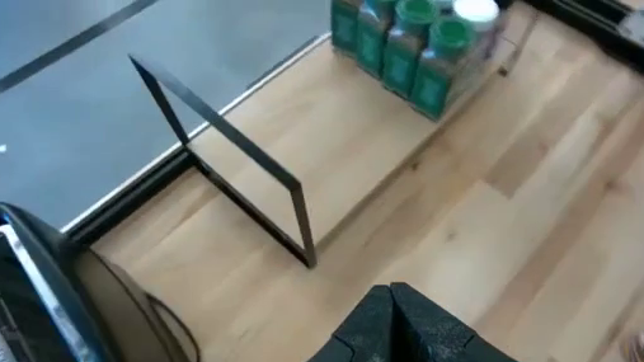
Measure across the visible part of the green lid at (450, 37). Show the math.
Real size: about 4.1 cm
Endpoints: (431, 31), (471, 44)
Size in the image = sqrt((471 - 431)^2 + (44 - 31)^2) = 42 px
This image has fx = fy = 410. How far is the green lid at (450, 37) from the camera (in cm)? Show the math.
Distance from the camera = focal length * real size / size in the image = 410 * 4.1 / 42 = 40.0 cm
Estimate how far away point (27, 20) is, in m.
1.754
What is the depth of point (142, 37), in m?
1.718
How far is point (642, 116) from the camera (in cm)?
56.0
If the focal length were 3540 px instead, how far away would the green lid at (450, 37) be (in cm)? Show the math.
Distance from the camera = focal length * real size / size in the image = 3540 * 4.1 / 42 = 345.6 cm
